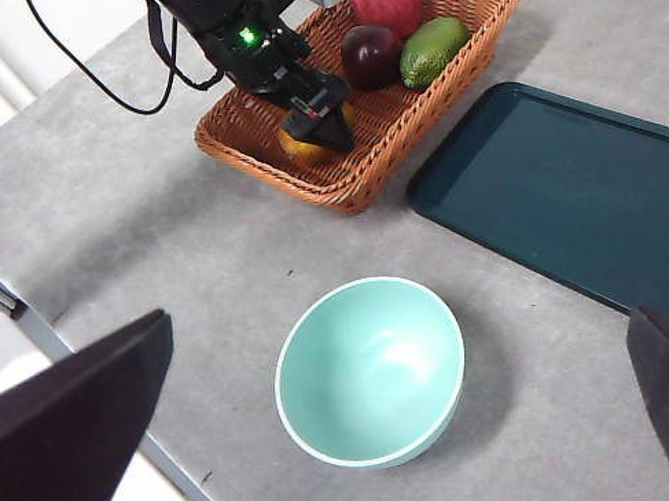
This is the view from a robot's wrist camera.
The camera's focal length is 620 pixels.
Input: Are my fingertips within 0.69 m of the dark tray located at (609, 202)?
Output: Yes
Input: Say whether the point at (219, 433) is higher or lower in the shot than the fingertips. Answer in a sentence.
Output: The point at (219, 433) is lower in the shot.
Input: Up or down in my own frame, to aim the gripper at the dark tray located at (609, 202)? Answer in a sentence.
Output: In the end effector's frame, pointing straight at the dark tray located at (609, 202) requires the gripper to move down.
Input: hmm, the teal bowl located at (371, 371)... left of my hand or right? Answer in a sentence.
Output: In this image, the teal bowl located at (371, 371) sits on the gripper's left.
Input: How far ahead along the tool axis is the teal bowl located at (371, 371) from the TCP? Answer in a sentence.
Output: The teal bowl located at (371, 371) lies ahead of the gripper tips, along the gripper axis, by 0.249 m.
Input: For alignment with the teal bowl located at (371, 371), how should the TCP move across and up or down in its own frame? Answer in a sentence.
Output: The alignment correction needed for the teal bowl located at (371, 371) in the gripper's own frame is 0.020 m left and 0.208 m down.
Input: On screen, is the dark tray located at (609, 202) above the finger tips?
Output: Yes.
